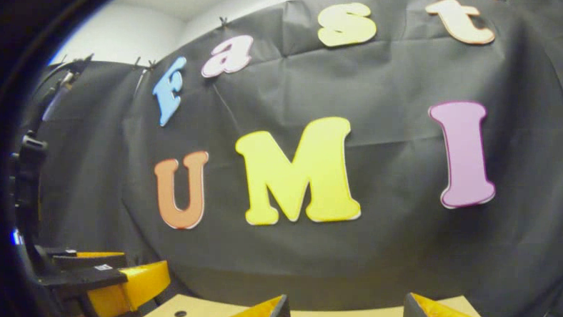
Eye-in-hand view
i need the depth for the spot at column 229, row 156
Estimated at 71.5 centimeters.
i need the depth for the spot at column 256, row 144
Estimated at 67.5 centimeters.
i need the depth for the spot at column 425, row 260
Estimated at 47.4 centimeters.
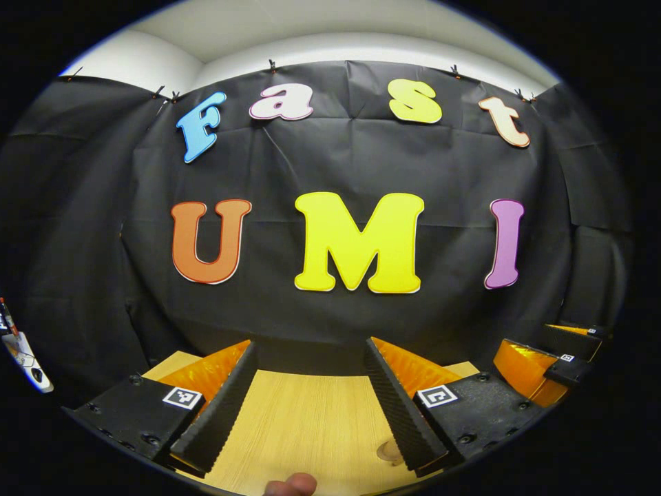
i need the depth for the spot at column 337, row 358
Estimated at 42.9 centimeters.
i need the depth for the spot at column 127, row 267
Estimated at 40.1 centimeters.
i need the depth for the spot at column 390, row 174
Estimated at 37.6 centimeters.
